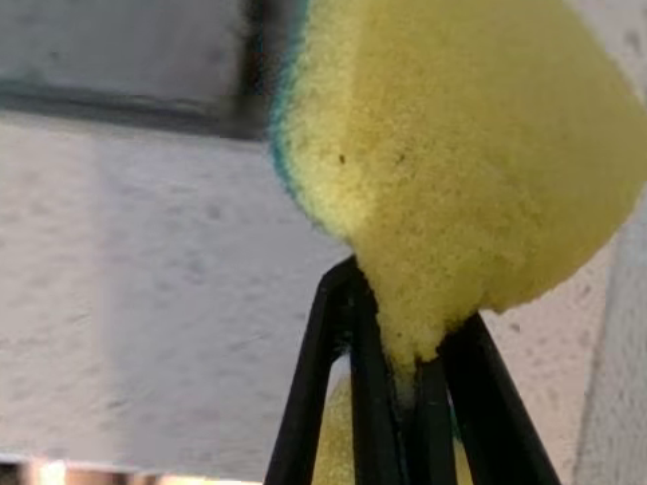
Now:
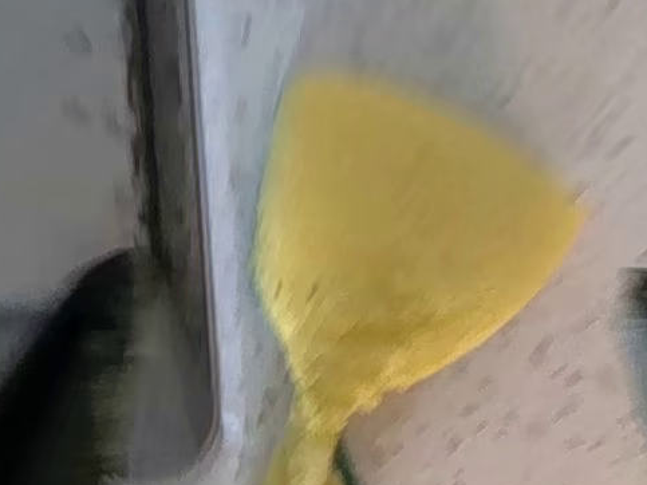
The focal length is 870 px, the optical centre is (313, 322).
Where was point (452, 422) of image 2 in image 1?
hidden
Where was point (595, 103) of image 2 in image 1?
out of view
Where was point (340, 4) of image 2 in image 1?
out of view
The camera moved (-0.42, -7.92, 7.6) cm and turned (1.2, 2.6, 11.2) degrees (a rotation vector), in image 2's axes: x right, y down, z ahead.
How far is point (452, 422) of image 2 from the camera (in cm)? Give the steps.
Same point in image 1: hidden, so can't triangulate
Estimated depth ≈ 18.5 cm
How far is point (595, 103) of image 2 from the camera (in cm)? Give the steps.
Same point in image 1: out of view, so can't triangulate
Estimated depth ≈ 18.3 cm
